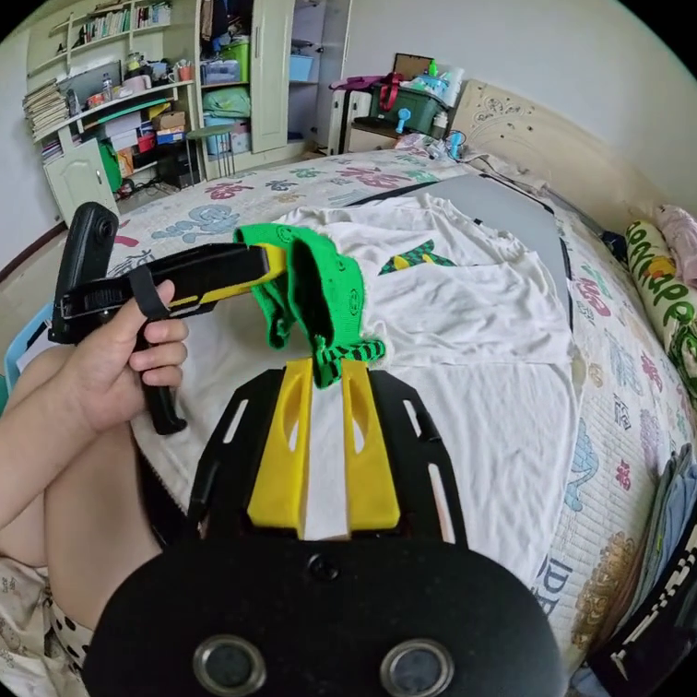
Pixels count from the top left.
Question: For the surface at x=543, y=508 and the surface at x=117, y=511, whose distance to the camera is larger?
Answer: The surface at x=543, y=508.

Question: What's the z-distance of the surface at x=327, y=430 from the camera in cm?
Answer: About 27.1 cm.

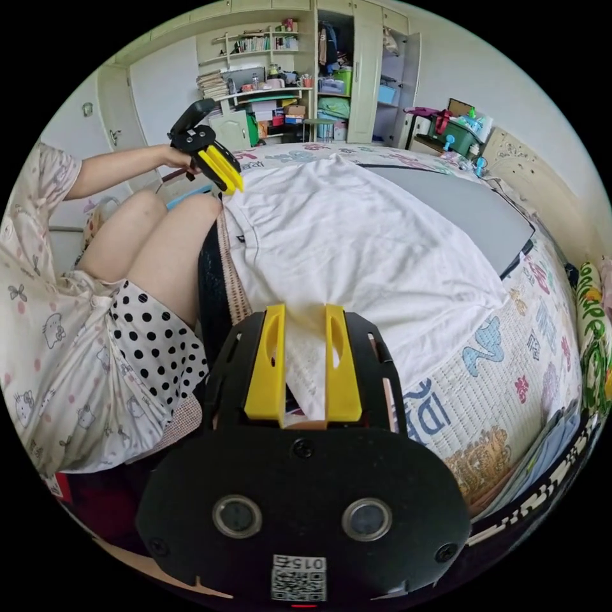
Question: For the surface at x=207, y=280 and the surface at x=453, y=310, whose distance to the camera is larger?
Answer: The surface at x=207, y=280.

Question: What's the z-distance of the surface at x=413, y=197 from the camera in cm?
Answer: About 38.5 cm.

